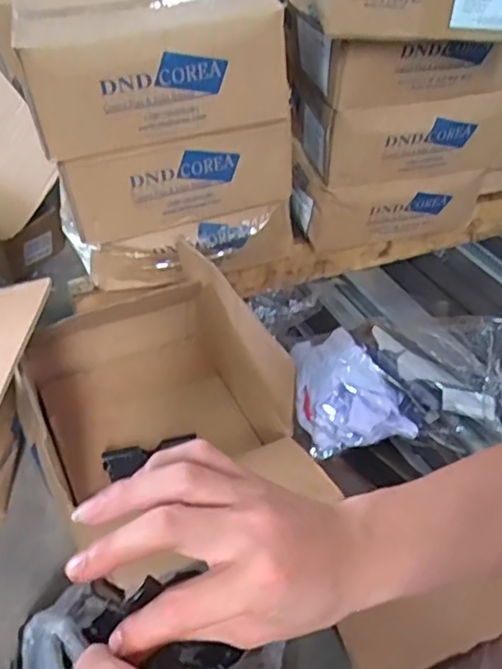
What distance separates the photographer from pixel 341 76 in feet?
2.67

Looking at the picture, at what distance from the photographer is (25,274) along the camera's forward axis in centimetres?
120.2

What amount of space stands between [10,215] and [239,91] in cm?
59.1

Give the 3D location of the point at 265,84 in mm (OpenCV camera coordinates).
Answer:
(18, -303, 744)

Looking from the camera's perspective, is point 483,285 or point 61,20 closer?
point 61,20

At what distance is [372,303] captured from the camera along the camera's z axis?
3.535ft

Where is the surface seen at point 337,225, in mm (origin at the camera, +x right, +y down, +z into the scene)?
(142, -179, 1007)

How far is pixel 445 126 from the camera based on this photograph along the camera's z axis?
890mm

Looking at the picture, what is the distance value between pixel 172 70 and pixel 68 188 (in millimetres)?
204

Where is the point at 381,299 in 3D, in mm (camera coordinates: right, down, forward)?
(228, -60, 1078)

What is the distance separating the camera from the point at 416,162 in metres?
0.95

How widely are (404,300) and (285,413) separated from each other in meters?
0.40

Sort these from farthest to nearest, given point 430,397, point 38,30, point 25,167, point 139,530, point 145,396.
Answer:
point 25,167
point 145,396
point 430,397
point 38,30
point 139,530

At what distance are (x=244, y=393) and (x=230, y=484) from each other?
606 millimetres

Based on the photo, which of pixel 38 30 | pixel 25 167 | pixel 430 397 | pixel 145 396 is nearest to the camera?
pixel 38 30

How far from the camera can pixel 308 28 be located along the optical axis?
0.84 metres

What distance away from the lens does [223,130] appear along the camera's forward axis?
0.79 meters

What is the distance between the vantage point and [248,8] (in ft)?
2.25

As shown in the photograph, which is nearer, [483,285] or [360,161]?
[360,161]

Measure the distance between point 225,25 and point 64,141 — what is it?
0.23 metres

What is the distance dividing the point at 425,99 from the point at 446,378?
0.40 meters

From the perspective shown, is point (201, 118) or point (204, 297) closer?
point (201, 118)

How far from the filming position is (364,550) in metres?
0.34
